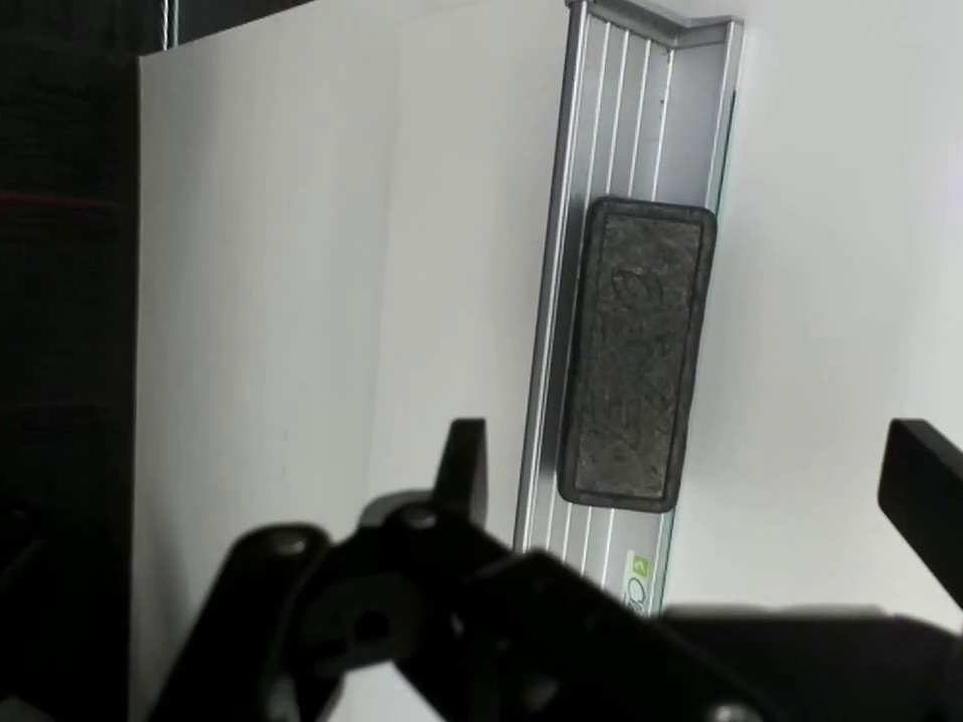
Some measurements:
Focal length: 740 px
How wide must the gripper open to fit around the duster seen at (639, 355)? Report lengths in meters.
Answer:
0.055
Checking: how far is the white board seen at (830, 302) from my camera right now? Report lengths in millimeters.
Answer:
314
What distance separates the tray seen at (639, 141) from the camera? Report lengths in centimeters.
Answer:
33.5
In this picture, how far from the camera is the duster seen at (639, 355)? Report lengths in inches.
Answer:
12.4
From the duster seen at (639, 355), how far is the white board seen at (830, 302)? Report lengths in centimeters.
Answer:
8.4
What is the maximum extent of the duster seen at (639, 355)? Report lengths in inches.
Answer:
5.2
